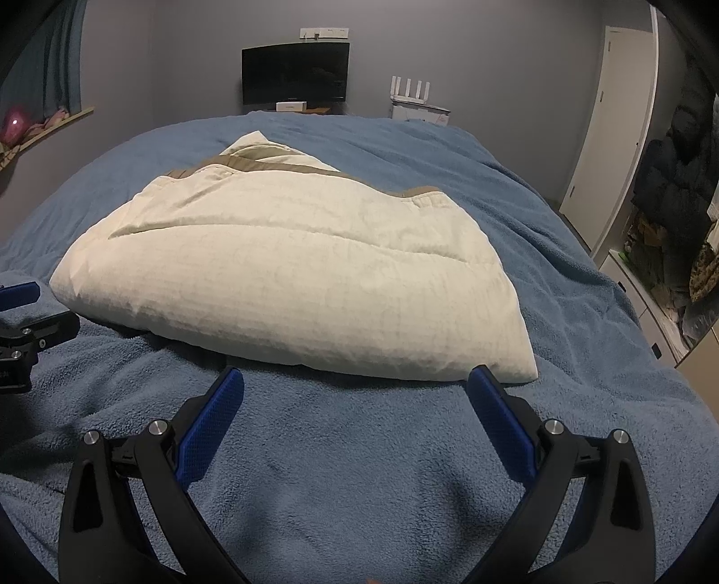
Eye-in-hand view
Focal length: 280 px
Q: Pixel (512, 269) nearer to the lens than pixel (392, 72)? True or false?
A: true
Q: Tell me which of pixel (309, 479) and the dark monitor at (295, 74) is more distant from the lens.
A: dark monitor at (295, 74)
Q: How much depth separates pixel (271, 390) from pixel (291, 80)? (Unit: m) Just the number.
A: 1.17
Q: Compute the norm of the vector from the white router at (416, 99) to the dark monitor at (295, 74). (Unit: m) Just the number.
A: 0.81
Q: need distance pixel (291, 80) to pixel (309, 479)
(Unit: m) Just the number.
A: 1.96
Q: Could you estimate how far the white router at (416, 99) is from the camera? (Unit: m) Just the number.
A: 1.50
